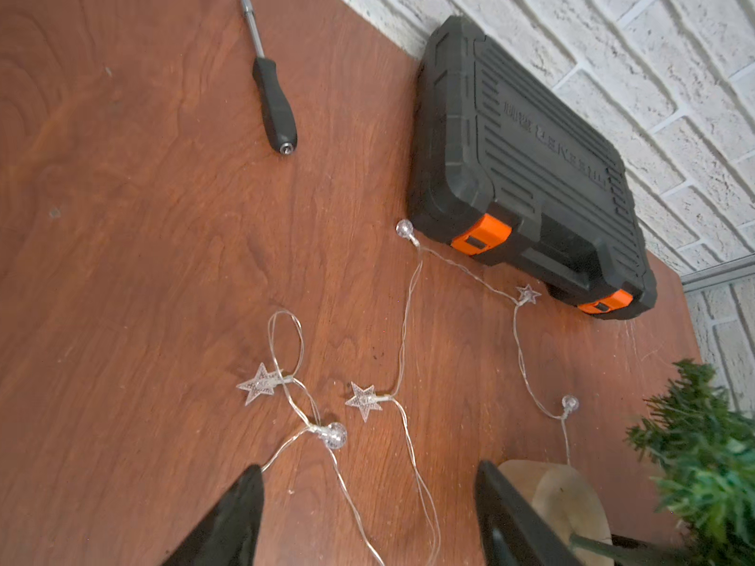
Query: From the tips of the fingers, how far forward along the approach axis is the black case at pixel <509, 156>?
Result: 29.6 cm
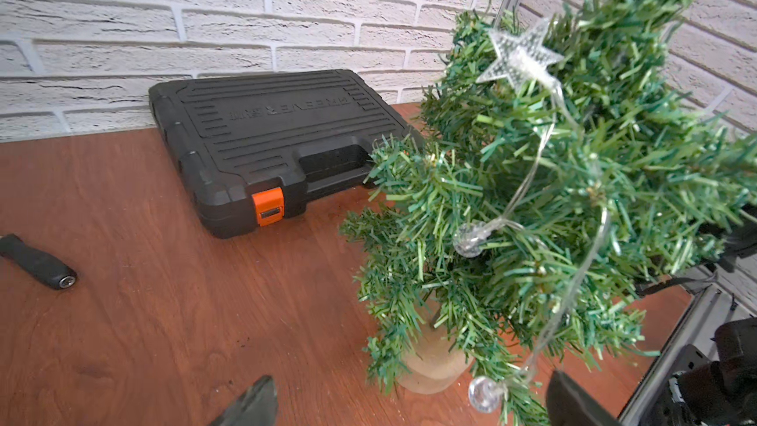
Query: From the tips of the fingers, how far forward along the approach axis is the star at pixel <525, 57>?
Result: 8.5 cm
